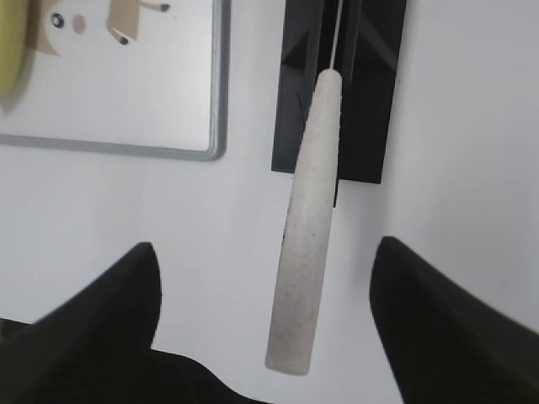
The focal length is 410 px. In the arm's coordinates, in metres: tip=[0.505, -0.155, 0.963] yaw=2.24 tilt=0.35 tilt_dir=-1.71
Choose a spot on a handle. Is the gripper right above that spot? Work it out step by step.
Handle: at (307, 236)
Going straight down, the gripper lands at: (293, 229)
Gap right in the picture ≈ 0.005 m
Gap up in the picture ≈ -0.003 m
Picture right, in the arm's axes = (cos(yaw), sin(yaw)) = (cos(2.24), sin(2.24)) = (-0.620, 0.784)
Picture up, in the arm's axes = (-sin(yaw), cos(yaw)) = (-0.784, -0.620)
Move = gap right * picture right + gap up * picture up = 0.005 * (-0.620, 0.784) + (-0.003) * (-0.784, -0.620) = (-0.001, 0.006) m
New position = tip + move = (0.505, -0.155) + (-0.001, 0.006) = (0.504, -0.149) m
Length of the move = sqrt((-0.001)^2 + 0.006^2) = 0.006 m
Lined up (within 0.02 m)? 0.006 < 0.02, so yes
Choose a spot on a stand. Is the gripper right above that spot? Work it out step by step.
Stand: at (370, 101)
Going straight down, the gripper lands at: (293, 229)
Gap right in the picture ≈ 0.031 m
Gap up in the picture ≈ 0.053 m
Picture right, in the arm's axes = (cos(yaw), sin(yaw)) = (cos(2.24), sin(2.24)) = (-0.620, 0.784)
Picture up, in the arm's axes = (-sin(yaw), cos(yaw)) = (-0.784, -0.620)
Move = gap right * picture right + gap up * picture up = 0.031 * (-0.620, 0.784) + 0.053 * (-0.784, -0.620) = (-0.061, -0.009) m
New position = tip + move = (0.505, -0.155) + (-0.061, -0.009) = (0.444, -0.164) m
Length of the move = sqrt((-0.061)^2 + (-0.009)^2) = 0.062 m
Lined up (within 0.02 m)? 0.062 >= 0.02, so no
